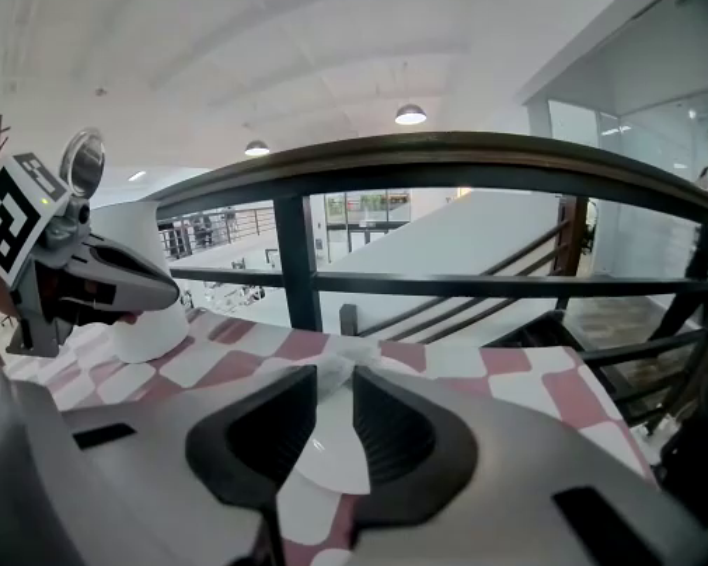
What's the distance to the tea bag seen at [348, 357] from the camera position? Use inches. The tea bag seen at [348, 357] sits about 9.5 in away.
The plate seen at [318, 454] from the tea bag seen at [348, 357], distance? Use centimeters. About 11.0 cm.
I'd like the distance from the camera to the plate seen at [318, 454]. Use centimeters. I'd estimate 14.8 cm.
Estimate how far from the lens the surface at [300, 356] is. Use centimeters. 27.3 cm from the camera.
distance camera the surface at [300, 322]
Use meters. Looks like 0.428 m.
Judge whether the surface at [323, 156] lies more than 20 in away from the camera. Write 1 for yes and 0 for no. 0
